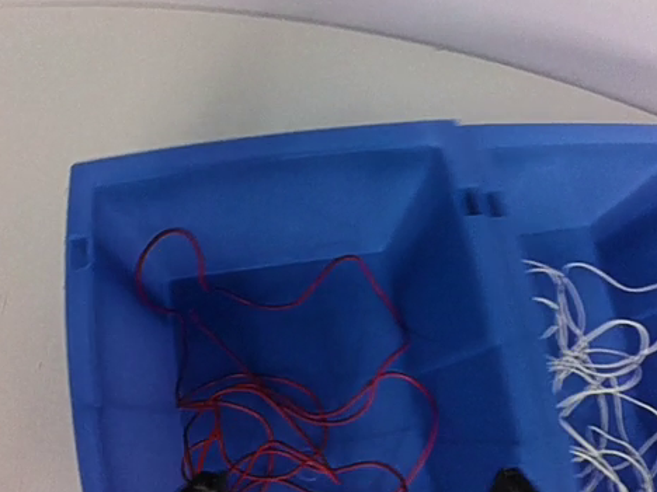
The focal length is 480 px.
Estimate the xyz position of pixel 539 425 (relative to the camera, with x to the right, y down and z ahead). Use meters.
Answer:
(0.070, 0.061, 0.142)

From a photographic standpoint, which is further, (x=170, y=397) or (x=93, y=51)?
(x=93, y=51)

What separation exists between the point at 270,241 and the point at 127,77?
0.185m

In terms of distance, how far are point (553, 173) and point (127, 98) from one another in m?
0.275

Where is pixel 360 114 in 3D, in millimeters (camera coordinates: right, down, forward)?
(21, -90, 317)

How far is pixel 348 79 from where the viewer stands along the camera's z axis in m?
0.328

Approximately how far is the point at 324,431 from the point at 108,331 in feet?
0.423

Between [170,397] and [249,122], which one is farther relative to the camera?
[249,122]

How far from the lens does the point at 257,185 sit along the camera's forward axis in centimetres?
18.3

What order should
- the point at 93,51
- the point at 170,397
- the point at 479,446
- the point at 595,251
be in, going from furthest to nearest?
the point at 93,51, the point at 595,251, the point at 170,397, the point at 479,446

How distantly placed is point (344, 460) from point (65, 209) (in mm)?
224

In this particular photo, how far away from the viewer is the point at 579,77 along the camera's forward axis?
0.355 m

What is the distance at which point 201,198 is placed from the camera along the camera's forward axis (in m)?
0.184

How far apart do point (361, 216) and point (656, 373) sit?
209 millimetres

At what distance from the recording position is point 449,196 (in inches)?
6.90

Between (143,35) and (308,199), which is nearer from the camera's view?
(308,199)

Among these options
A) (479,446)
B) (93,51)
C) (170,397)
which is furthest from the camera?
(93,51)

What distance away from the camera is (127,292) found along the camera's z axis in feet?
0.611

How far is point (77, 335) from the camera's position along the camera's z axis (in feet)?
0.464

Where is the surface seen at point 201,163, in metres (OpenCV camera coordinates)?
(-0.046, -0.030, 0.166)

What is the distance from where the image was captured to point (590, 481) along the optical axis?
9.14 inches

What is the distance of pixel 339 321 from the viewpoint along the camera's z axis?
26.0 cm

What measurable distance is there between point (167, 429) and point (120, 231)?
3.74 inches
